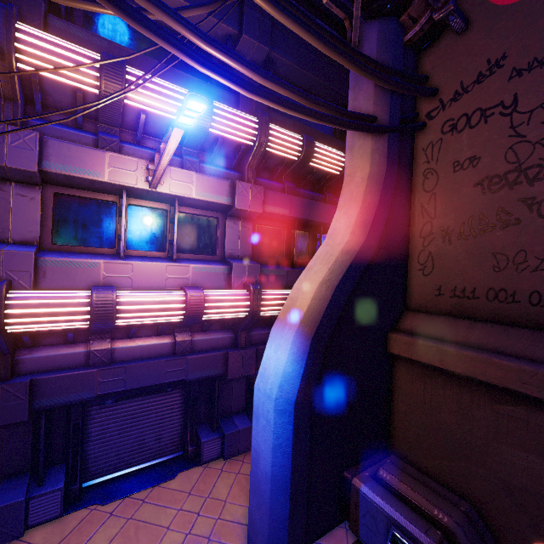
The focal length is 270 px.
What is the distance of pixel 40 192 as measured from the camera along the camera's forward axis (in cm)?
559

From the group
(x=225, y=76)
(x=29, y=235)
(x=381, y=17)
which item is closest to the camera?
(x=225, y=76)

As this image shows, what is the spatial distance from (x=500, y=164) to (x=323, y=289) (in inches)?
170

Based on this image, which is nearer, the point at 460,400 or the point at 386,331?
the point at 460,400

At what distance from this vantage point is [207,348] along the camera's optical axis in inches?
298

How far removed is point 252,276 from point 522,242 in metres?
5.93

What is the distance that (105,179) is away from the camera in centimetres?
586

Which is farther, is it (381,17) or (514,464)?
(381,17)

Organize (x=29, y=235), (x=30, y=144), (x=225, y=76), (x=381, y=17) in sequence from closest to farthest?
1. (x=225, y=76)
2. (x=30, y=144)
3. (x=29, y=235)
4. (x=381, y=17)

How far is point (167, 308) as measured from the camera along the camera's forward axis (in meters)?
6.12

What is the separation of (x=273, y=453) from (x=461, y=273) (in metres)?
5.25

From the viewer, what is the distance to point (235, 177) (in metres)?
7.84

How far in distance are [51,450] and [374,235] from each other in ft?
27.4

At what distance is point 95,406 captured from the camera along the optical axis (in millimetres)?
6387

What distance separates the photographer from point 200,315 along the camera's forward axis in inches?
256

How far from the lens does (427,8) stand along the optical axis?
5.71 meters

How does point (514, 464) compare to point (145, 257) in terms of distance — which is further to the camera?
point (145, 257)

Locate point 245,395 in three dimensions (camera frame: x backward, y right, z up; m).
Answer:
(-8.55, -0.84, -3.89)

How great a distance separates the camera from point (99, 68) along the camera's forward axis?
208 inches

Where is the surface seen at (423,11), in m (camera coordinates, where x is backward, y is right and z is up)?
(-5.76, 3.21, 5.51)

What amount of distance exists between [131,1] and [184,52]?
208 inches

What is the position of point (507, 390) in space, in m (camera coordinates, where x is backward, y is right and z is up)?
(-4.83, 4.18, -2.11)

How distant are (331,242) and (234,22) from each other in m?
6.71
